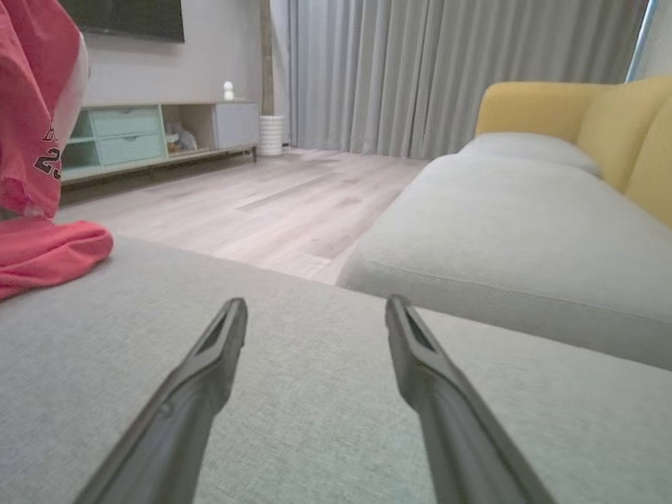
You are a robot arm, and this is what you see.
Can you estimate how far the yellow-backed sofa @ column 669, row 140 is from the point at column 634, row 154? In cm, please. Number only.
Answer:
26.3
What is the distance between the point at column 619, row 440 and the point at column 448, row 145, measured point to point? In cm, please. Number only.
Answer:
347.3
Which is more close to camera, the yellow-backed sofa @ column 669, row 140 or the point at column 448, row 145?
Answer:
yellow-backed sofa @ column 669, row 140
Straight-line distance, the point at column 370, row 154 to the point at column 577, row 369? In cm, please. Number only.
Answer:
357.3
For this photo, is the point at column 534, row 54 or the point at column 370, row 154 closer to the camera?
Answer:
point at column 534, row 54
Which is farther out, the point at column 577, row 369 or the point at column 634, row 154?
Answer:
point at column 634, row 154
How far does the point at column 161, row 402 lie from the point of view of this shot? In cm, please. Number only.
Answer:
6.5
